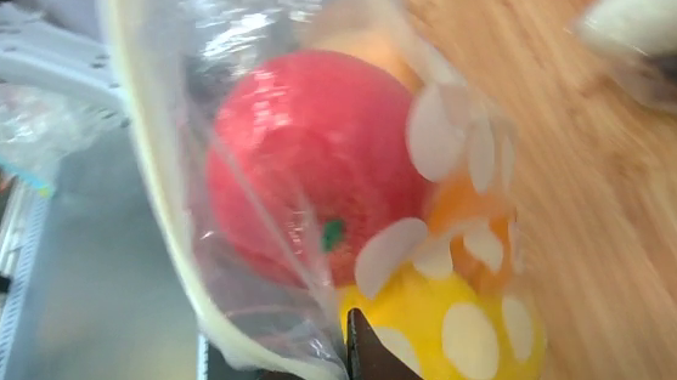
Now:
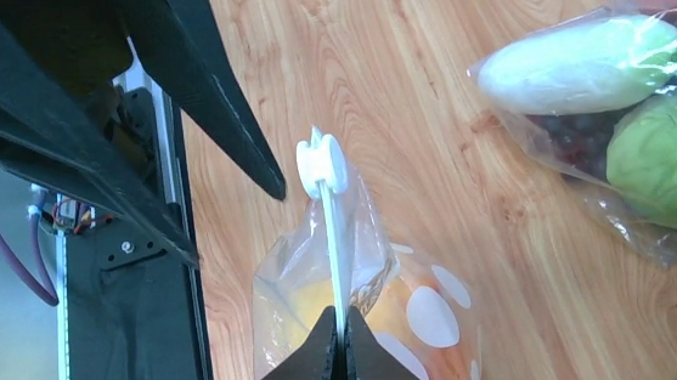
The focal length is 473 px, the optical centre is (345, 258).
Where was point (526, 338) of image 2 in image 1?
[650, 295]
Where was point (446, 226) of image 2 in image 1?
[555, 189]
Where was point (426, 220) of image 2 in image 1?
[532, 185]
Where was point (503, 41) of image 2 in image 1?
hidden
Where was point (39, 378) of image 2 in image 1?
[182, 343]
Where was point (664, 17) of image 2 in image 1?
out of view
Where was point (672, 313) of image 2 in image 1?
out of view
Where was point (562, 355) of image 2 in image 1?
out of view
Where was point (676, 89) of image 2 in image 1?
out of view
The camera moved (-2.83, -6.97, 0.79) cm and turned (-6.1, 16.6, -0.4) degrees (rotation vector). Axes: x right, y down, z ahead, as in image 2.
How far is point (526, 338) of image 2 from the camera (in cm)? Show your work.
Same point in image 1: (650, 295)
Lens distortion: small
With the camera's turn undone = (650, 295) rotated by (6.1, -16.6, 0.4) degrees = (482, 244)
Parallax in y = 244 - 338 = -94 px
Pixels from centre = 244 - 258 = -14 px
Depth = (focal length * move down - pixels from centre * move ahead) / parallax = (473 * (-6.97) - (-14) * 0.79) / (-94) = (-3296.81 - (-11.06)) / (-94) = -3285.75 / (-94) = 35.0 cm
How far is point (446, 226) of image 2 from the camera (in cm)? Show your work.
Same point in image 1: (555, 189)
Lens distortion: small
With the camera's turn undone = (555, 189) rotated by (6.1, -16.6, 0.4) degrees = (409, 145)
Parallax in y = 145 - 226 = -81 px
Pixels from centre = 145 - 258 = -113 px
Depth = (focal length * move down - pixels from centre * move ahead) / parallax = (473 * (-6.97) - (-113) * 0.79) / (-81) = (-3296.81 - (-89.27)) / (-81) = -3207.54 / (-81) = 39.6 cm
